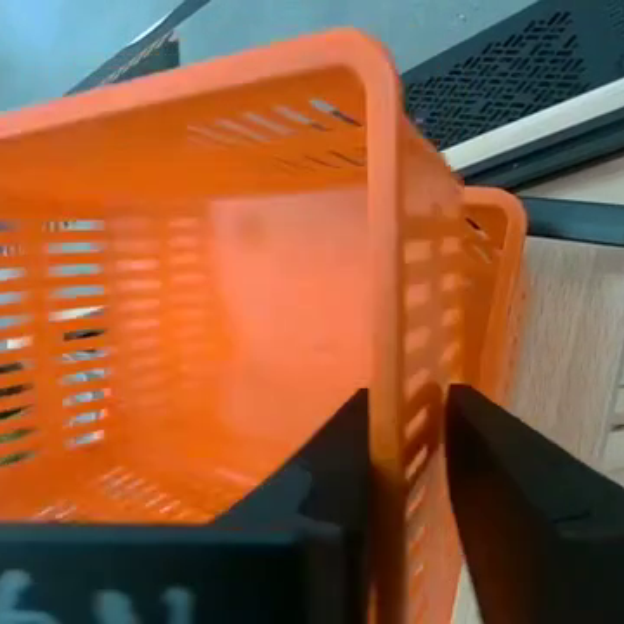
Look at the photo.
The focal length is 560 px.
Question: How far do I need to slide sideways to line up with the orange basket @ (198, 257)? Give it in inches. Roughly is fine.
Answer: Roughly 3 in left.

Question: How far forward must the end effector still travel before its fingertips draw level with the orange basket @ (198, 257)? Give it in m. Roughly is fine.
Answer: 0.11 m or so.

